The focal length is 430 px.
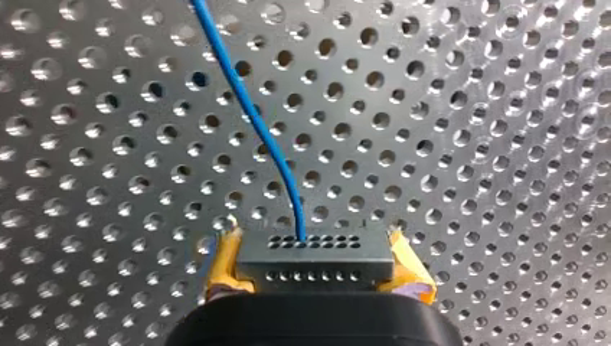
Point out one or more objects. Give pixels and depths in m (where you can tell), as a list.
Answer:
- perforated bench [467,144]: 0.227 m
- blue cable [252,114]
- connector [314,261]: 0.113 m

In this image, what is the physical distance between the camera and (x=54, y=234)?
8.27 inches

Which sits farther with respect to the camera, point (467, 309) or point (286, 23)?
point (467, 309)

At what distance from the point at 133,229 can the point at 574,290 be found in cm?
26.2

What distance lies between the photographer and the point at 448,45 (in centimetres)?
20.8

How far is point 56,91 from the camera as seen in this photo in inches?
7.48

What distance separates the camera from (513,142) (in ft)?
0.769

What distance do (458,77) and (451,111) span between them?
1.7 centimetres

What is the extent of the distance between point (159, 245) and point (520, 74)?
201mm

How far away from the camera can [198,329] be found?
7.9cm

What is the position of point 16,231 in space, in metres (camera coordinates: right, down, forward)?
(-0.138, 0.022, 0.207)

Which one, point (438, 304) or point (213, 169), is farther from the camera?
point (438, 304)

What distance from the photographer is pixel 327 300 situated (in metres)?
0.083

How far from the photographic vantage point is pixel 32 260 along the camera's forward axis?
0.214 meters

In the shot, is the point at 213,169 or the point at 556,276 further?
the point at 556,276

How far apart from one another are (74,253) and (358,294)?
18.1 centimetres

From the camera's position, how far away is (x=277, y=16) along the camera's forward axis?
7.64 inches

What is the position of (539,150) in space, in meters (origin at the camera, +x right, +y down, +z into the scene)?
(0.126, -0.019, 0.237)
